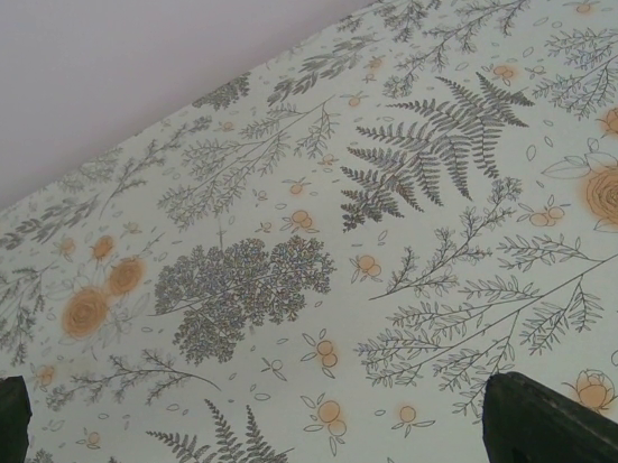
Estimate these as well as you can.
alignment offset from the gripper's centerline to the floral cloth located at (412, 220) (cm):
10 to the right, then 6 down
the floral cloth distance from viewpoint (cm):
32
